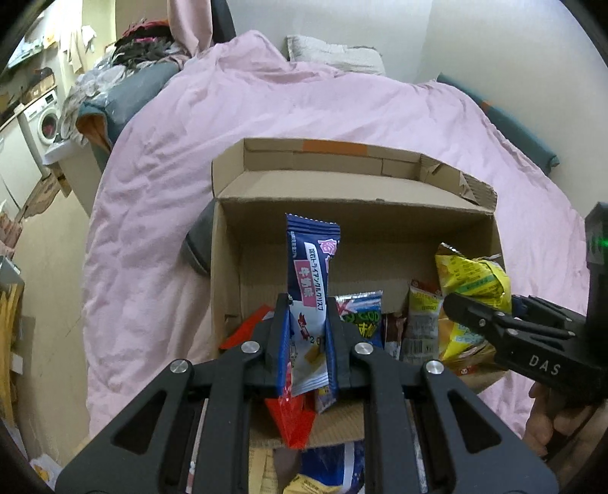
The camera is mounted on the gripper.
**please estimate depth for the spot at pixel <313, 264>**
4 inches

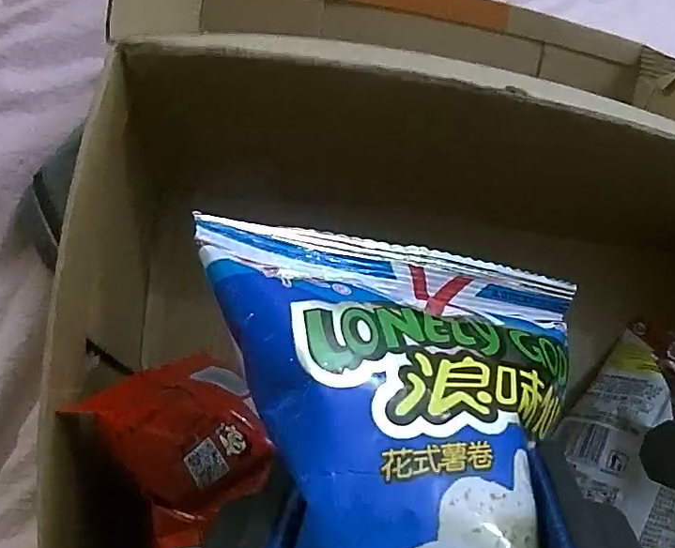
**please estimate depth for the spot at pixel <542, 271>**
11 inches

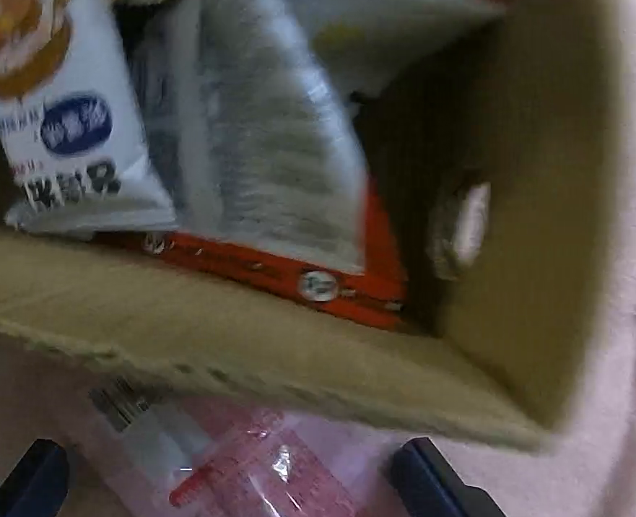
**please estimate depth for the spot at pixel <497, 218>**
3 inches

